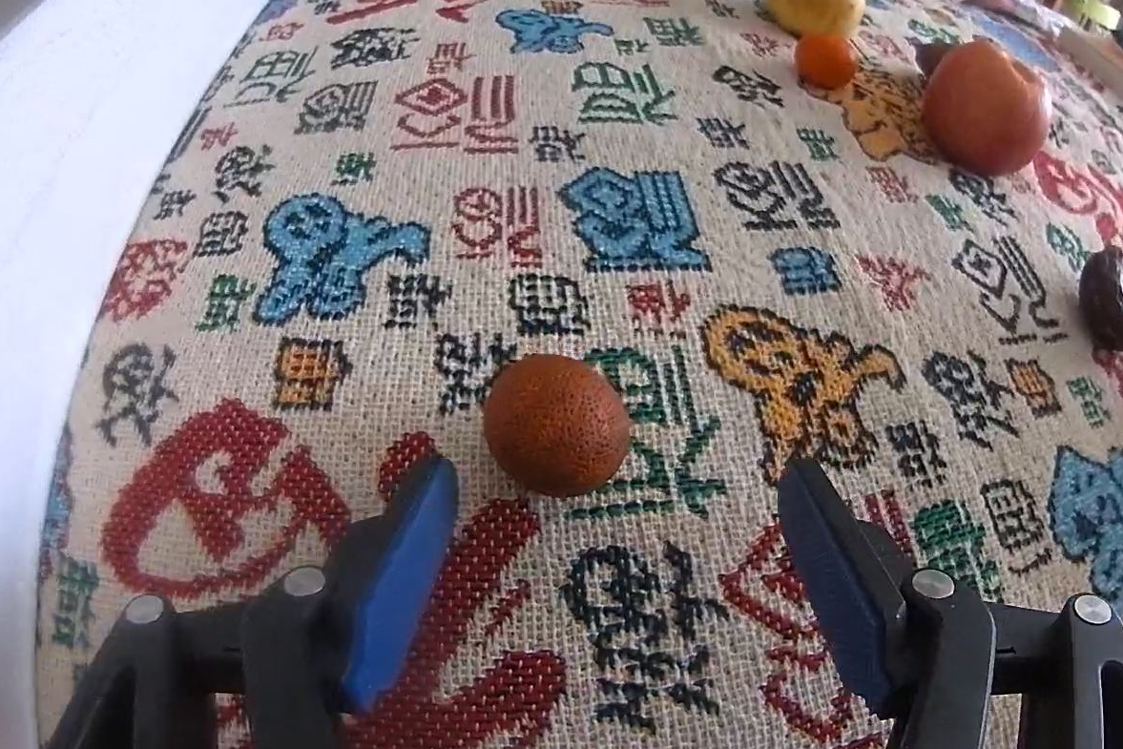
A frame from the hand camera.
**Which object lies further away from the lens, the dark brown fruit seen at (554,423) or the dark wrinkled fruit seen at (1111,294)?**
dark wrinkled fruit

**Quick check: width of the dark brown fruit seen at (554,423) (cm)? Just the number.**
3.1

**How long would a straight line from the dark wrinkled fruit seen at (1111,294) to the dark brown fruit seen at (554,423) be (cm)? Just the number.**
21.6

